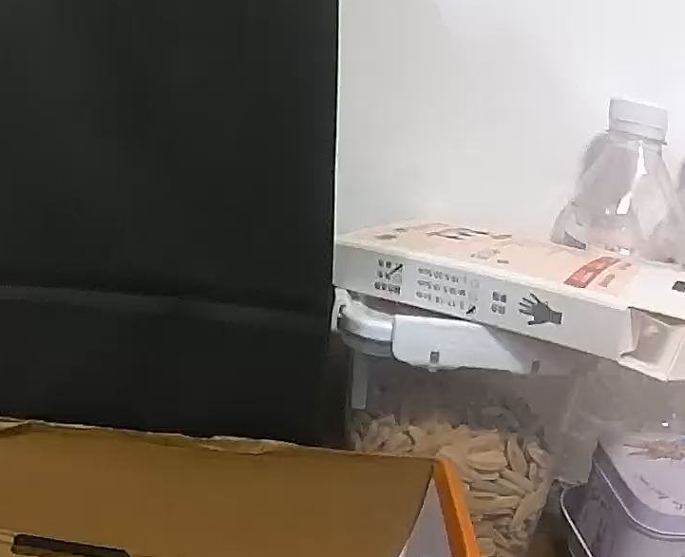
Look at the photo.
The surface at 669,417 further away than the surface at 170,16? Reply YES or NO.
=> YES
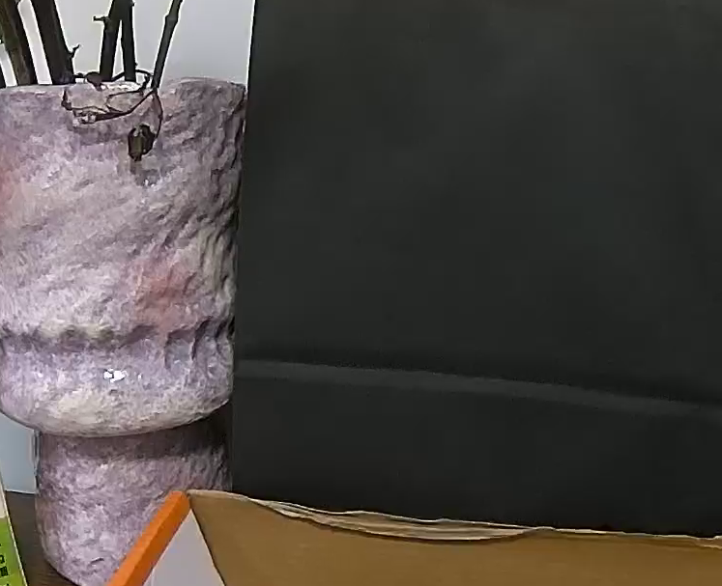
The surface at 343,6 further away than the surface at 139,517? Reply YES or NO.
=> NO
